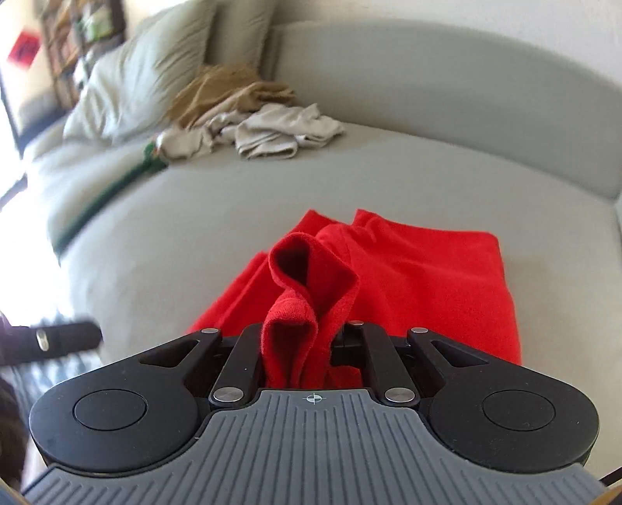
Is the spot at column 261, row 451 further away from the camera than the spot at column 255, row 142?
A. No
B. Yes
A. No
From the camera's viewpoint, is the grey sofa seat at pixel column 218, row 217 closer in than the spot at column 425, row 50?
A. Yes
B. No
A. Yes
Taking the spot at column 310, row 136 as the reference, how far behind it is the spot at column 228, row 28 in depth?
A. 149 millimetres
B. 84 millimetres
B. 84 millimetres
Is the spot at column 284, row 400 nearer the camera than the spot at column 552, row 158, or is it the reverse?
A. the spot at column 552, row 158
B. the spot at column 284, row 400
B. the spot at column 284, row 400
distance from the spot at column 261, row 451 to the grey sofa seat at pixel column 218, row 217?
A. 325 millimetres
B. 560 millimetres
A. 325 millimetres
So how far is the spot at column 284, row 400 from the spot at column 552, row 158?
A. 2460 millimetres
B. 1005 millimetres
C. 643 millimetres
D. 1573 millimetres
C. 643 millimetres
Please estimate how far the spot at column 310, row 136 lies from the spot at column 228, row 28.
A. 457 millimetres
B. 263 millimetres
A. 457 millimetres
